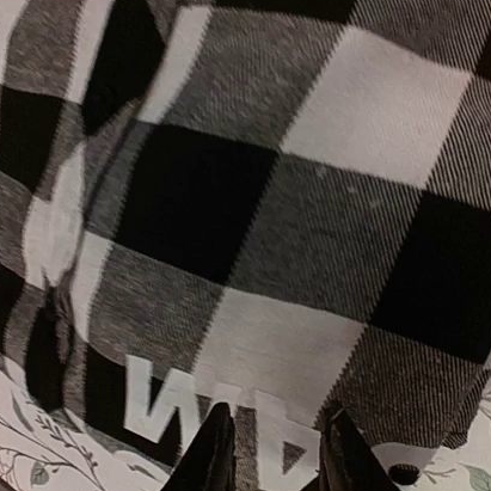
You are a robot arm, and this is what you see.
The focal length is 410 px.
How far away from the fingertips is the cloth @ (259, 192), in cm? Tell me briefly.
Measured from the fingertips, the cloth @ (259, 192) is 5.8 centimetres away.
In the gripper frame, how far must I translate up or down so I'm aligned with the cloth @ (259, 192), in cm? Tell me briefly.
The gripper should go 4.7 centimetres up.
